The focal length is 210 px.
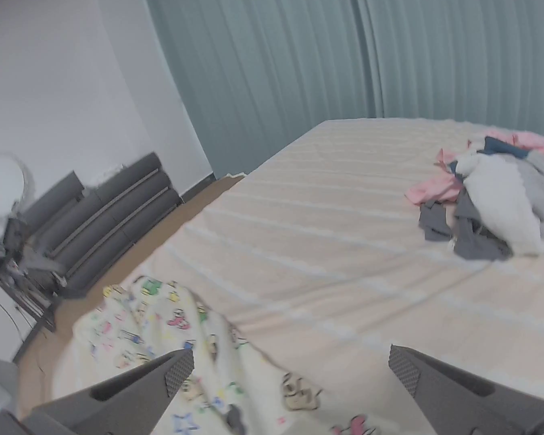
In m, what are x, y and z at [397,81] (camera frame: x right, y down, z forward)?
(0.668, -0.776, 0.940)

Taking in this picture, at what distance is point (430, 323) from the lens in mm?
165

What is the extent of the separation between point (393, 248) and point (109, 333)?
0.457 meters

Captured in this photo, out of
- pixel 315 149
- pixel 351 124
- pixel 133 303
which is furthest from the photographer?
pixel 351 124

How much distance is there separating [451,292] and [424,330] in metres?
0.063

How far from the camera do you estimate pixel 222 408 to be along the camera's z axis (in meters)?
0.141

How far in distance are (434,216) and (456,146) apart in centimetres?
44.7

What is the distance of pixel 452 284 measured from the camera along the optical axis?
0.190 meters

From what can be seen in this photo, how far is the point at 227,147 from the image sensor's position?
197.3 cm

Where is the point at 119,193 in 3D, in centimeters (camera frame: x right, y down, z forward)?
(-123.4, -22.6, 149.3)

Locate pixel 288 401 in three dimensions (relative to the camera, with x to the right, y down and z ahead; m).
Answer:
(0.013, 0.159, 0.139)

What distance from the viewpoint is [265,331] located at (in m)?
0.224

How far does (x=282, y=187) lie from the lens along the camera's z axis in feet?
1.772

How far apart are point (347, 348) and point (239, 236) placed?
291 mm

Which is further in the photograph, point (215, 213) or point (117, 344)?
point (215, 213)

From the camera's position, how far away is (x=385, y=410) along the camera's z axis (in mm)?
117

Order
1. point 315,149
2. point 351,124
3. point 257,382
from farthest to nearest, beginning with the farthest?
point 351,124, point 315,149, point 257,382

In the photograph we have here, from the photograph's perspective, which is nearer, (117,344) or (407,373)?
(407,373)

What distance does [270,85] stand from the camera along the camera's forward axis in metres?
1.379

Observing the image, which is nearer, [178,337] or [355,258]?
[178,337]

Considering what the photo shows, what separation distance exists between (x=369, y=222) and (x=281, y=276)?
6.88 inches

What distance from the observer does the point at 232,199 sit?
22.87 inches

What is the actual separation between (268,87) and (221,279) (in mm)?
1486
